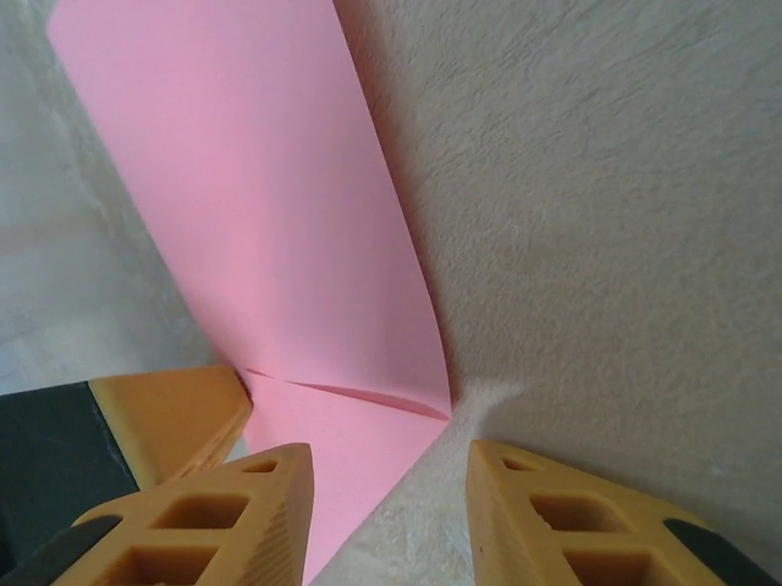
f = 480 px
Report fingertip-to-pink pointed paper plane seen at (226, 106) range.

Approx. 8.4 centimeters.

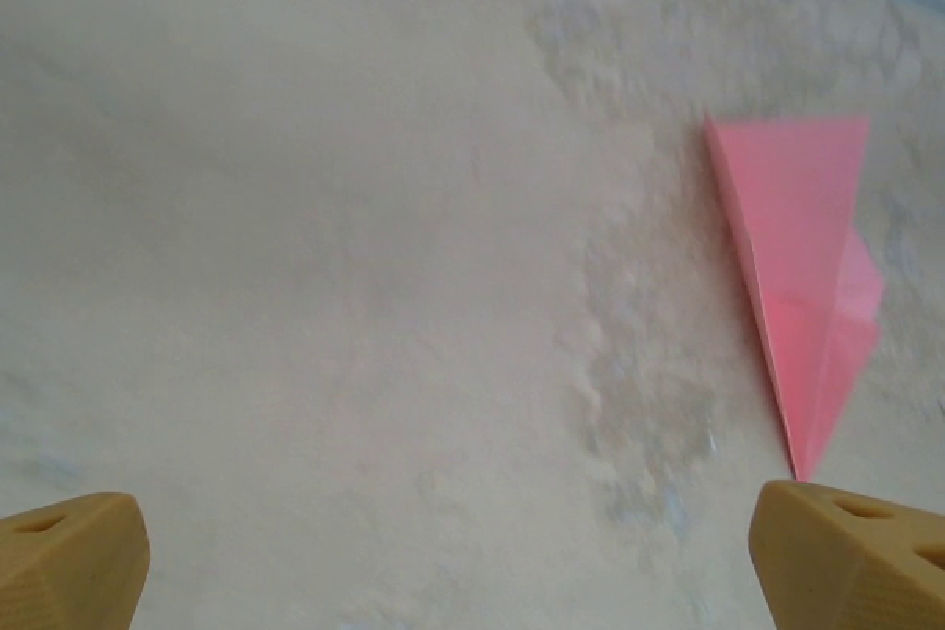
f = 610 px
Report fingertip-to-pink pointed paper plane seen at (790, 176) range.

Approx. 34.3 centimeters.

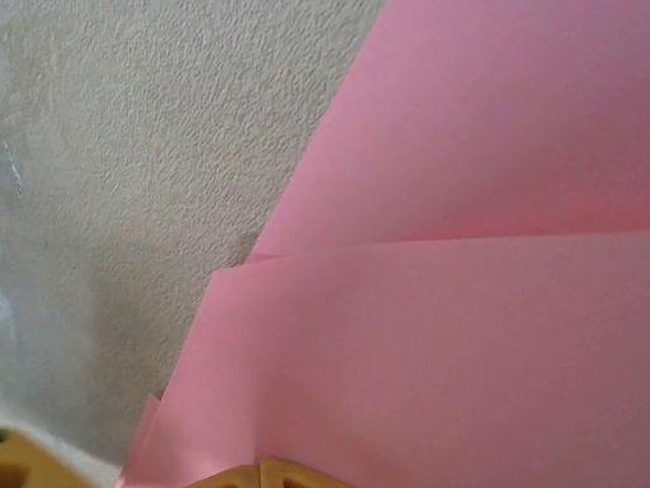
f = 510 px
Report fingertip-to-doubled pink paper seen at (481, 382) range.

Approx. 4.8 centimeters.

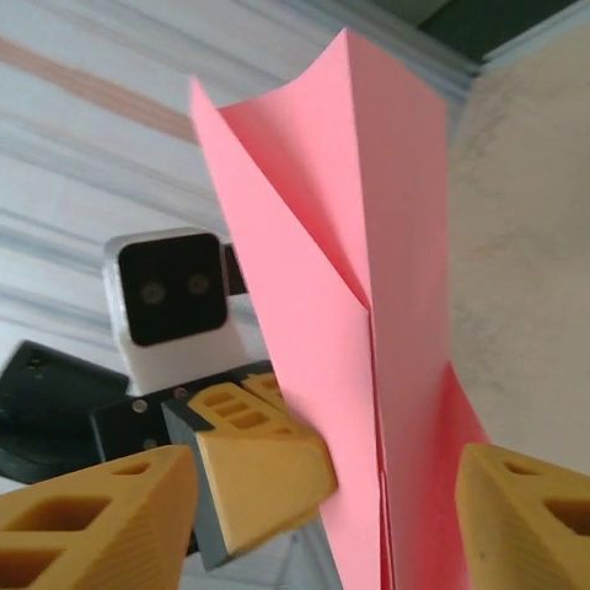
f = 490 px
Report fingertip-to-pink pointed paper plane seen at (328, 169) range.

Approx. 6.5 centimeters.

